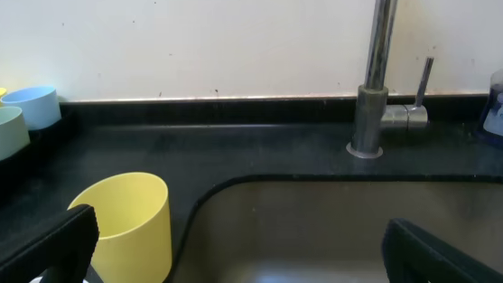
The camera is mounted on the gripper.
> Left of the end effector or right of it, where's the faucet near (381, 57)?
Right.
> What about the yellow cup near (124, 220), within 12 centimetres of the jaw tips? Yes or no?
No.
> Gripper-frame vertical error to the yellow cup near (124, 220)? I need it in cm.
12.5 centimetres down.
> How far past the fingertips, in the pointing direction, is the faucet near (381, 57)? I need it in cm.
Roughly 29.5 centimetres.
